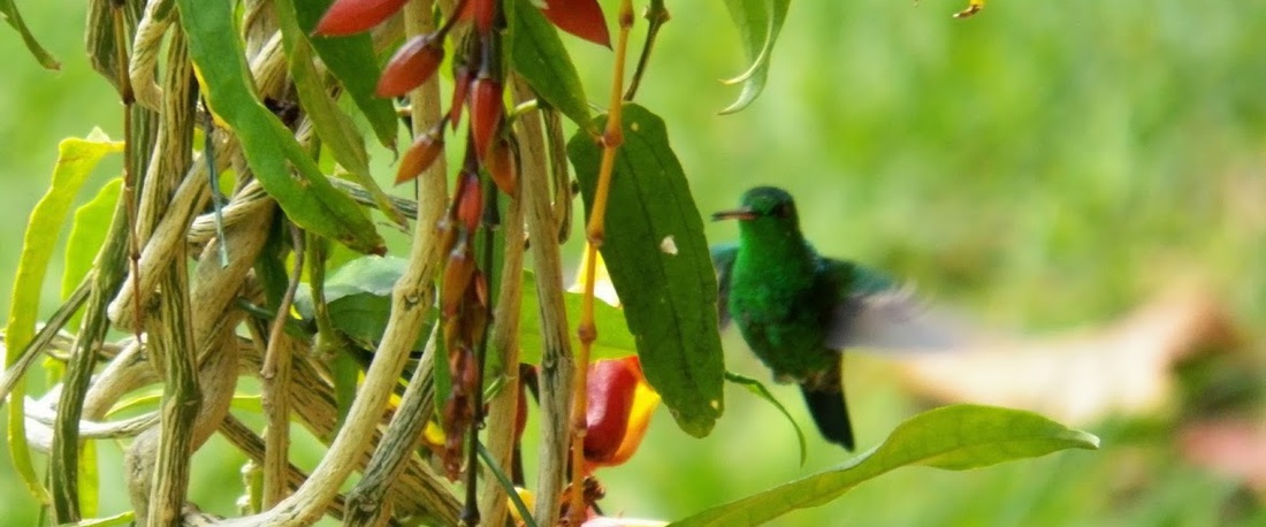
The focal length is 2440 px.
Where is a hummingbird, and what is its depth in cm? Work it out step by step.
Position in the image: (808, 305)
Edges: (722, 212), (853, 444)
Span in the image = √((853 − 722)² + (444 − 212)²) = 266 px
True span ≈ 8.0 cm
Distance from the camera = focal length × true span ÷ span in the image = 2440 × 8.0 ÷ 266 = 73.4 cm
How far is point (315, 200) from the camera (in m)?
0.447
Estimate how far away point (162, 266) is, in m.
0.469
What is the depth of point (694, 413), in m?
0.495
